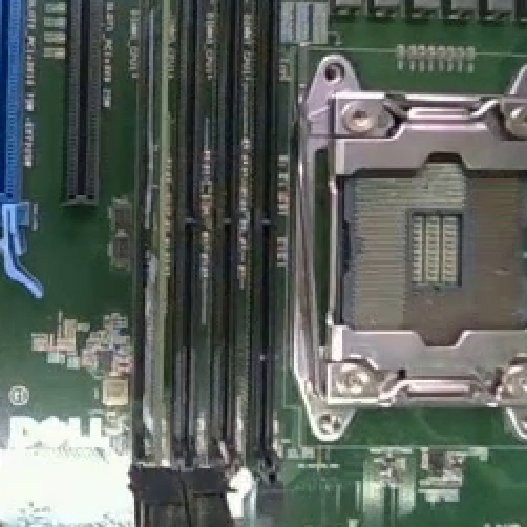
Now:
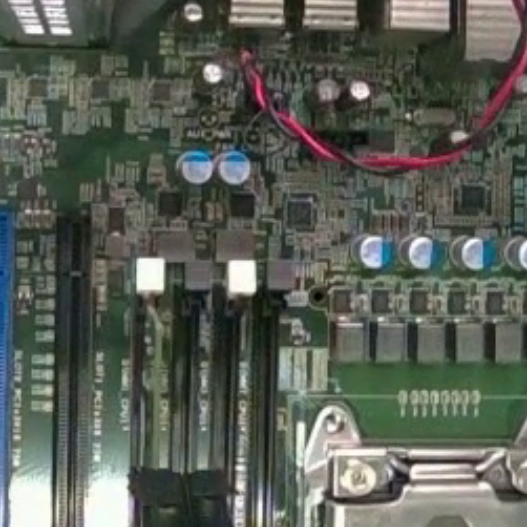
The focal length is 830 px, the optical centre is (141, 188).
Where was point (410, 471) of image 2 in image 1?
[408, 113]
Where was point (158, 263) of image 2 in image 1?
out of view
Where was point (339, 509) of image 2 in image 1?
[339, 143]
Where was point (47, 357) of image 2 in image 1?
[59, 6]
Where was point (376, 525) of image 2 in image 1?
[376, 159]
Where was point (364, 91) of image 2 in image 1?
out of view
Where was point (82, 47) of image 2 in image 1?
out of view
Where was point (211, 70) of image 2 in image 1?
out of view
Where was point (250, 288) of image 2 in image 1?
out of view
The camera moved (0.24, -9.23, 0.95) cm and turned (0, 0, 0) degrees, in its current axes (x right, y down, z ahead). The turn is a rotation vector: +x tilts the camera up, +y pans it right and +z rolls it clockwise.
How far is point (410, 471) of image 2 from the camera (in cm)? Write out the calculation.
In image 1: (408, 113)
Lens distortion: small
With the camera's turn undone = (408, 113) rotated by (0, 0, 0) degrees = (408, 113)
Parallax in y = 113 - 471 = -358 px
Pixels from centre = 113 - 188 = -75 px
Depth = (focal length * move down - pixels from centre * move ahead) / parallax = (830 * (-9.23) - (-75) * 0.95) / (-358) = (-7660.9 - (-71.25)) / (-358) = -7589.65 / (-358) = 21.2 cm
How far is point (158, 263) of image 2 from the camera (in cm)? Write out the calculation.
In image 1: out of view, so can't triangulate
Depth: about 19.6 cm
